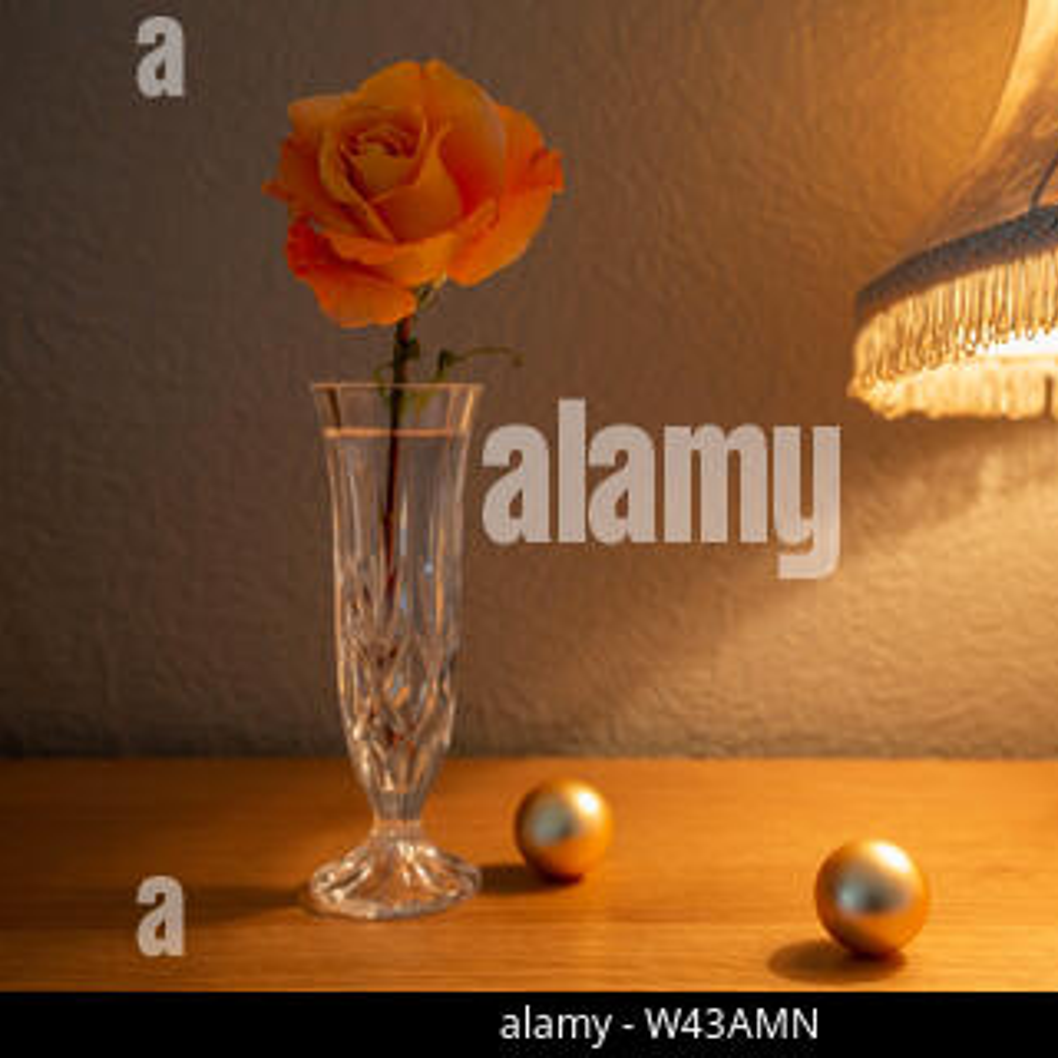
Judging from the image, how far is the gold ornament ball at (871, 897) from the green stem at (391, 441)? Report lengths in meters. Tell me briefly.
Roughly 0.233 m.
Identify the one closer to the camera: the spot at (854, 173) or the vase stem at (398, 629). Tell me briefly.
Pretty sure it's the vase stem at (398, 629).
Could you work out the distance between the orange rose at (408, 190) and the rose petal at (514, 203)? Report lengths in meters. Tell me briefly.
That's roughly 0.039 m.
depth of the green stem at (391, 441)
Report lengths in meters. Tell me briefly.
Roughly 0.498 m.
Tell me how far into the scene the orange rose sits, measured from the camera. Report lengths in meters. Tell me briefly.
0.450 m.
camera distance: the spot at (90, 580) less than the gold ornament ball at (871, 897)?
no
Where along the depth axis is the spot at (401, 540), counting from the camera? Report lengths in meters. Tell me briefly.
Depth: 0.505 m.
